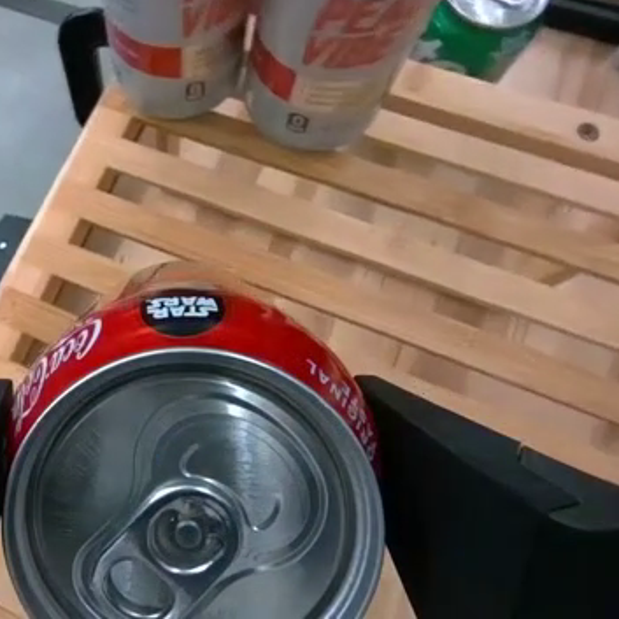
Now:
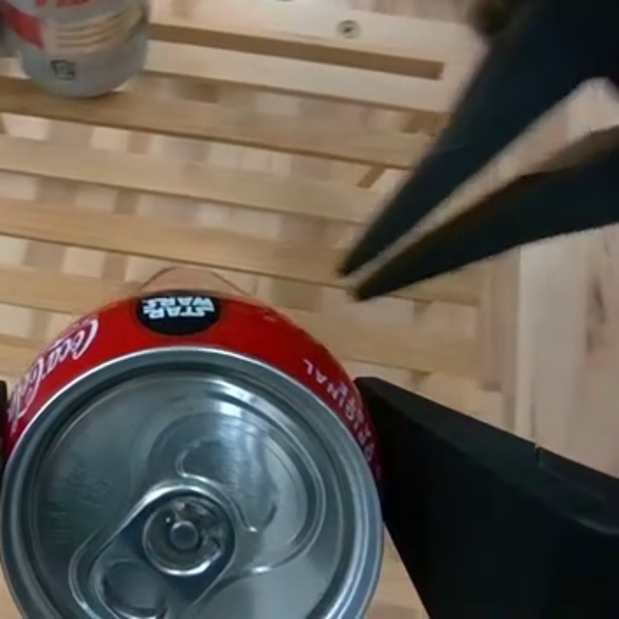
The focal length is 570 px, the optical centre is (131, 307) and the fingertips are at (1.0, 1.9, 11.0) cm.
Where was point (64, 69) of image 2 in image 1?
[298, 122]
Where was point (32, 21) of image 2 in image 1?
[288, 75]
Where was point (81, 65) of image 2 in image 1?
[315, 122]
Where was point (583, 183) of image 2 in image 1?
out of view
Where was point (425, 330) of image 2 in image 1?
out of view
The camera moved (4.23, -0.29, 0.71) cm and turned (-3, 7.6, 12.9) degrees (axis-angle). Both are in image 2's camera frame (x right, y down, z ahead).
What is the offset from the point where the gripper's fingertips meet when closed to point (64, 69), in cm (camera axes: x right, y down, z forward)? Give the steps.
Same point in image 1: (298, 122)
Lens distortion: small
Without the rotation = (298, 122) rotated by (3, -7.6, -12.9) degrees = (174, 69)
Disparity in x = 174 - 64 = 110 px
Pixels from centre = 174 - 131 = 43 px
Depth = (focal length * move right - pixels from centre * move ahead) / disparity = (570 * 4.23 - 43 * 0.71) / 110 = (2411.1 - 30.53) / 110 = 2380.57 / 110 = 21.6 cm
Right of the camera = (x - centre x) * depth / focal length = (64 - 131) * 21.6 / 570 = -2.5 cm
Down from the camera = (y - centre y) * depth / focal length = (69 - 307) * 21.6 / 570 = -9.0 cm
From the fingertips = (right, down, depth) - fingertips = (-2.5, -9.0, 21.6) - (1.0, 1.9, 11.0) = (-3.5, -10.9, 10.6) cm
If I closed now, would that point be between the fingertips? no
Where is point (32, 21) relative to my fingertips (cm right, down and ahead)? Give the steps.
Same point in image 1: (288, 75)
Lens distortion: small
Without the rotation = (288, 75) rotated by (3, -7.6, -12.9) degrees = (154, 24)
Disparity in x = 154 - 32 = 122 px
Pixels from centre = 154 - 131 = 23 px
Depth = (focal length * move right - pixels from centre * move ahead) / disparity = (570 * 4.23 - 23 * 0.71) / 122 = (2411.1 - 16.33) / 122 = 2394.77 / 122 = 19.6 cm
Right of the camera = (x - centre x) * depth / focal length = (32 - 131) * 19.6 / 570 = -3.4 cm
Down from the camera = (y - centre y) * depth / focal length = (21 - 307) * 19.6 / 570 = -9.8 cm
From the fingertips = (right, down, depth) - fingertips = (-3.4, -9.8, 19.6) - (1.0, 1.9, 11.0) = (-4.4, -11.7, 8.6) cm
If I closed now, would that point be between the fingertips? no
